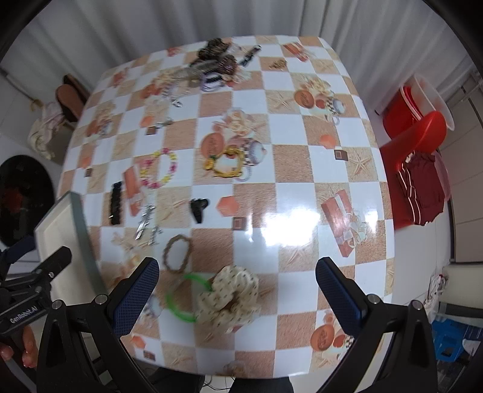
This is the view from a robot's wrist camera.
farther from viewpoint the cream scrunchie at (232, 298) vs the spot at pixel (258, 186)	spot at pixel (258, 186)
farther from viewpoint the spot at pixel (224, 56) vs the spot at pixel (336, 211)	spot at pixel (224, 56)
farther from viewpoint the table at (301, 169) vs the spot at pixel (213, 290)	table at (301, 169)
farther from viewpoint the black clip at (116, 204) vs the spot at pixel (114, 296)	black clip at (116, 204)
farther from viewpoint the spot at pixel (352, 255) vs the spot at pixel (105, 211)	spot at pixel (105, 211)
